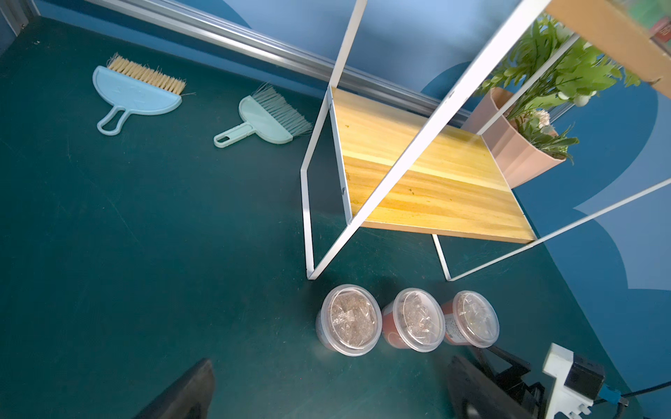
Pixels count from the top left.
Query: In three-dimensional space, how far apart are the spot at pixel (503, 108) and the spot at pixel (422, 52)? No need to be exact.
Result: Somewhere around 25 cm.
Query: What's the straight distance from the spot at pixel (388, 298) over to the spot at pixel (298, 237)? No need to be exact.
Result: The distance is about 17 cm.
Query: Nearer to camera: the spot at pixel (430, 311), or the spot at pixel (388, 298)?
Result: I'd say the spot at pixel (430, 311).
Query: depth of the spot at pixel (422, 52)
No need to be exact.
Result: Close to 52 cm.
